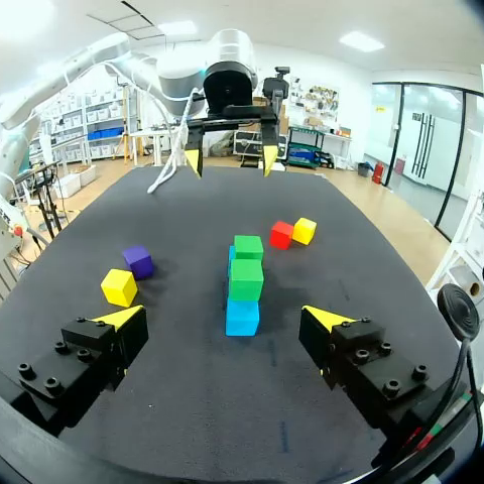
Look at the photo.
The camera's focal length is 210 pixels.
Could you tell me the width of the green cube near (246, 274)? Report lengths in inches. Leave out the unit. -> 1.2
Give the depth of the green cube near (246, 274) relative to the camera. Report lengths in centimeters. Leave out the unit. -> 19.2
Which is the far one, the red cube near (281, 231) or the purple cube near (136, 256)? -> red cube
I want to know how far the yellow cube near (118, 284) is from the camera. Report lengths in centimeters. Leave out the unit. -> 20.3
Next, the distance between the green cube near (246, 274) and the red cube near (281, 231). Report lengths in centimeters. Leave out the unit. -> 15.1
